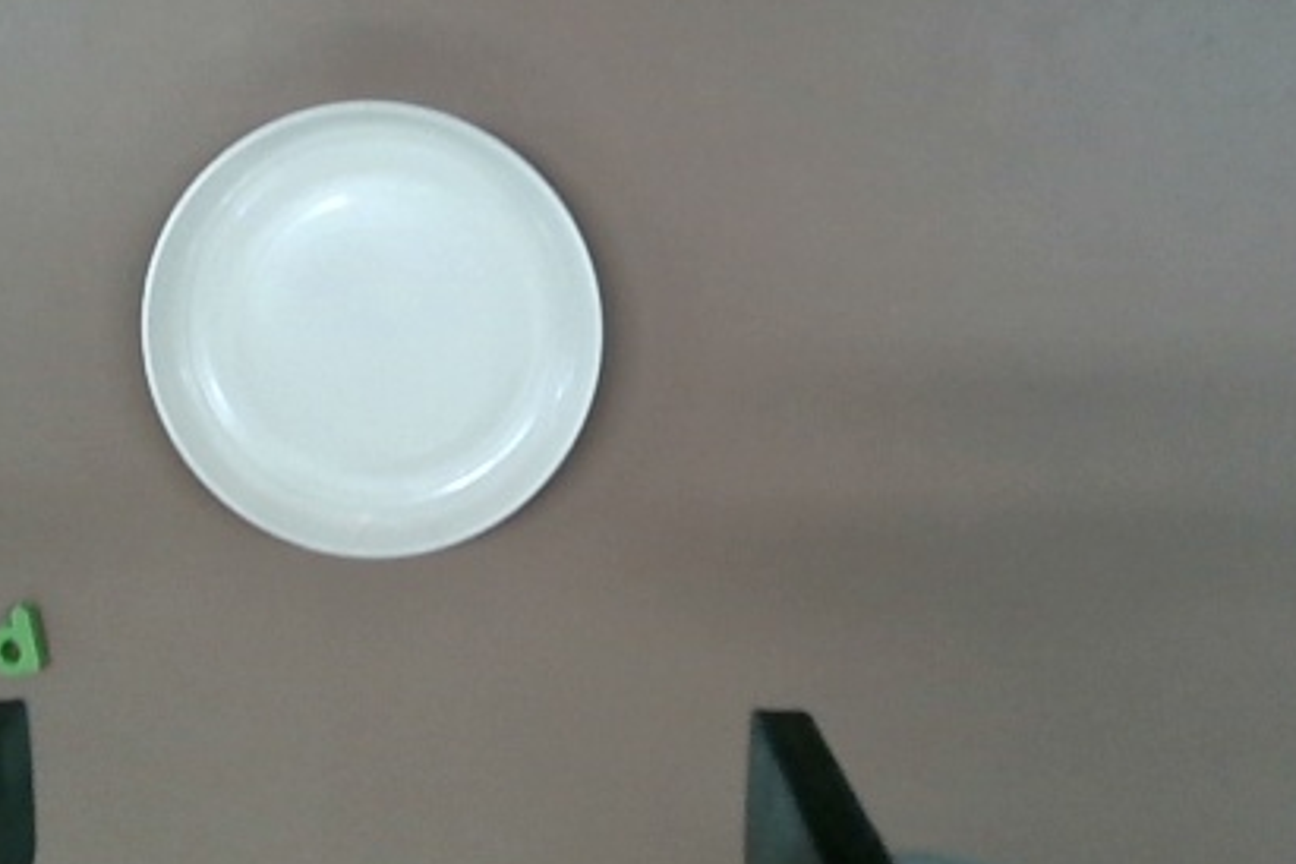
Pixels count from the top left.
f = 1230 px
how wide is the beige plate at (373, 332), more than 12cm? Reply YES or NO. YES
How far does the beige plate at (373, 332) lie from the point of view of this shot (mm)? 547mm
